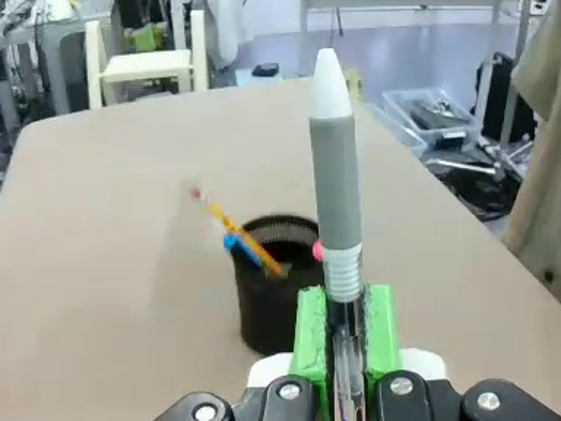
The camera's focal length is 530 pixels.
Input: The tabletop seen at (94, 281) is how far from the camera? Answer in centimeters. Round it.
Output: 54
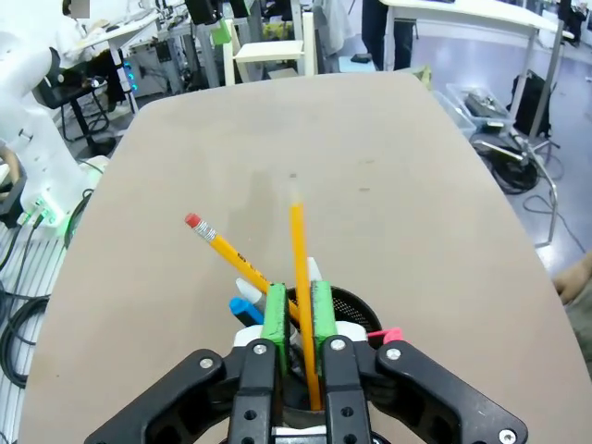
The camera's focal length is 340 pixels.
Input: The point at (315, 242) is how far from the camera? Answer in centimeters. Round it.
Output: 36
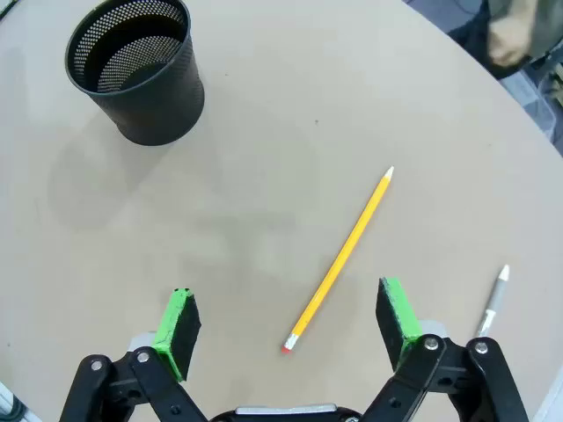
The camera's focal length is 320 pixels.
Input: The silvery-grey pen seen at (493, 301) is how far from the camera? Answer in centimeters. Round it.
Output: 27
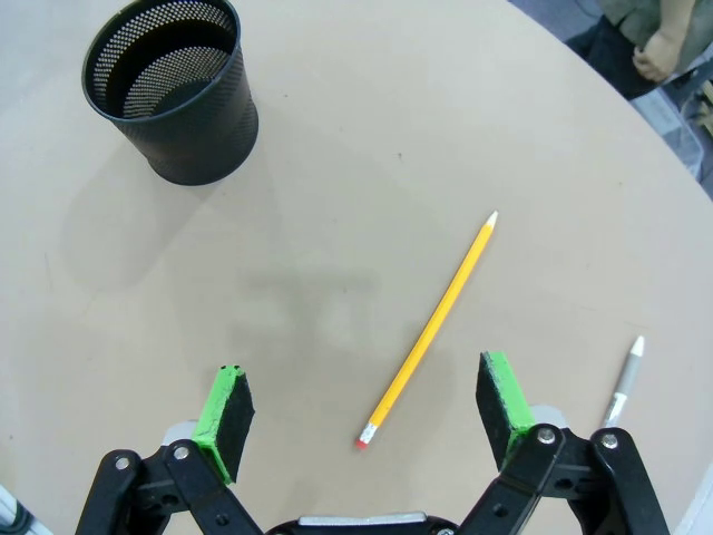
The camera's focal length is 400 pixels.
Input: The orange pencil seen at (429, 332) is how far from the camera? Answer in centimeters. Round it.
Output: 25
